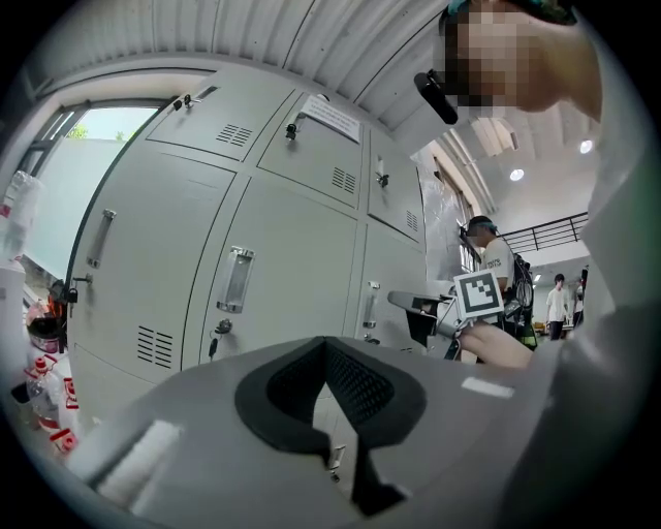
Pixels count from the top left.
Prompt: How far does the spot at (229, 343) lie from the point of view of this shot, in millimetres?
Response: 216

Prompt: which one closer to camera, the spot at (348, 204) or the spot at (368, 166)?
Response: spot at (348, 204)

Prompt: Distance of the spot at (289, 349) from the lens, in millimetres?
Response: 88

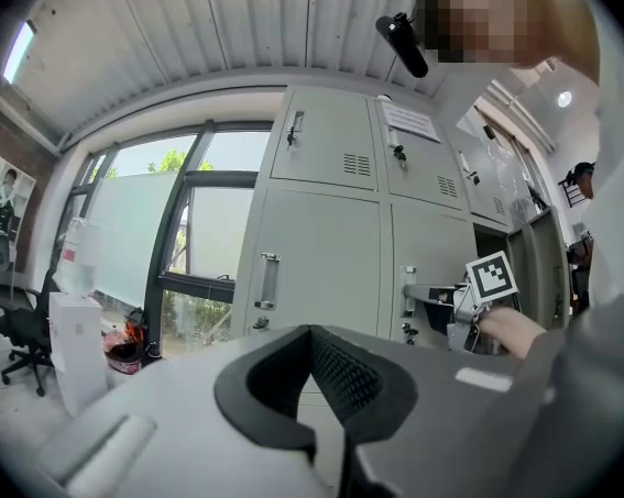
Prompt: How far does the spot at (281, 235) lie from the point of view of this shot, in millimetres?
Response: 337

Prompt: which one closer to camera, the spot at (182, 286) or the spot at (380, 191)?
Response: spot at (380, 191)

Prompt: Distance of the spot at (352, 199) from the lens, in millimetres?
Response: 365

